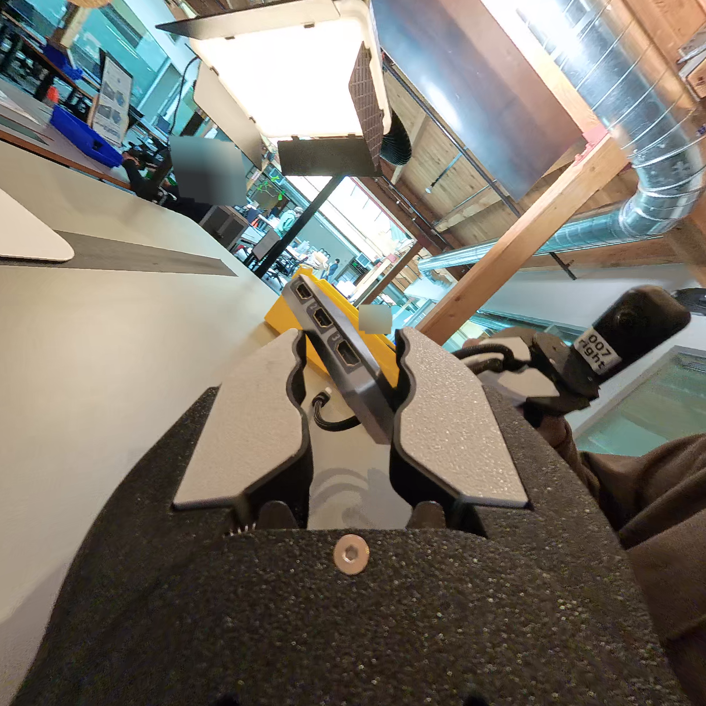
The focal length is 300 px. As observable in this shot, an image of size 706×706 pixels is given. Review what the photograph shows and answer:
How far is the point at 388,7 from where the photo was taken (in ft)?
5.46

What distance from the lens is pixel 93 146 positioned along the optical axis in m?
1.87

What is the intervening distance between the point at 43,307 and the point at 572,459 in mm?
481

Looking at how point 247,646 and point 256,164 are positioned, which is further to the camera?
point 256,164

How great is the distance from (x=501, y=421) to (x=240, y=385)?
0.08m

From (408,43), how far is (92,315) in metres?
2.37

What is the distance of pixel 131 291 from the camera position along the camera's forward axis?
10.38 inches

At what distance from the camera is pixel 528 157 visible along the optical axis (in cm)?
185.2

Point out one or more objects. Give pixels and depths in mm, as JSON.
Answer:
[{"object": "bright light panel", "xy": [298, 76], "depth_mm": 454}]

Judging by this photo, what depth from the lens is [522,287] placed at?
416.7 cm

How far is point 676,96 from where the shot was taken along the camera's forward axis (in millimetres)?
1236

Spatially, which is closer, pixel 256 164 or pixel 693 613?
pixel 693 613

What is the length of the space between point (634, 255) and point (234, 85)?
3636 millimetres

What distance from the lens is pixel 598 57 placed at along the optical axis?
4.080ft

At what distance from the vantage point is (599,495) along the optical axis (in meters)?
0.34

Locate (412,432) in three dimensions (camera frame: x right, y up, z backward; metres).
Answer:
(0.015, -0.021, -0.077)

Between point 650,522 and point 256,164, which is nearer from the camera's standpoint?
point 650,522

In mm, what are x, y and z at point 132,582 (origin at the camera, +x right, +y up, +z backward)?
(-37, -38, -50)
